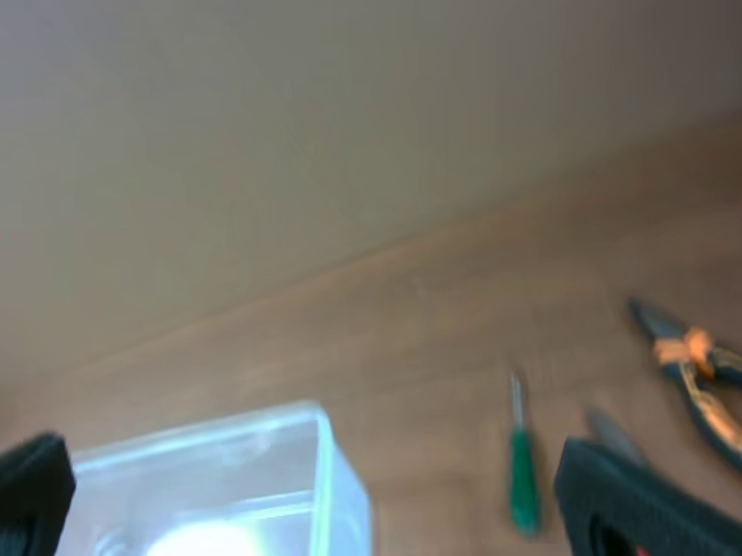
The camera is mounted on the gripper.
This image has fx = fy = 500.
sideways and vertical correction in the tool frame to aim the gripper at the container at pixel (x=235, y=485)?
left by 67 millimeters and down by 255 millimeters
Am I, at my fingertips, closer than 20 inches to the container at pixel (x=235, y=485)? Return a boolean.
true
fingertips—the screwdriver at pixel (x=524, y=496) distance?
around 278 millimeters
